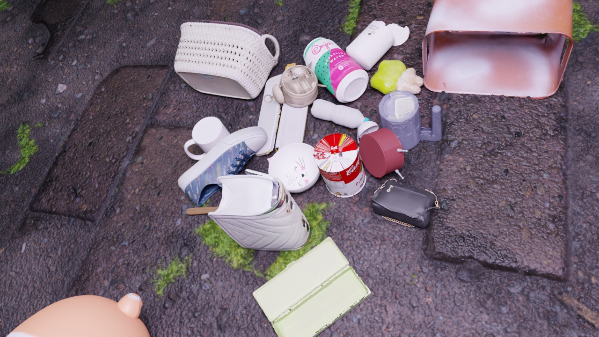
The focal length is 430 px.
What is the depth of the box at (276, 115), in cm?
101.0
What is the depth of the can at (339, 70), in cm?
100.7
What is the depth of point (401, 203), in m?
0.800
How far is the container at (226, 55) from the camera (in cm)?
106.7
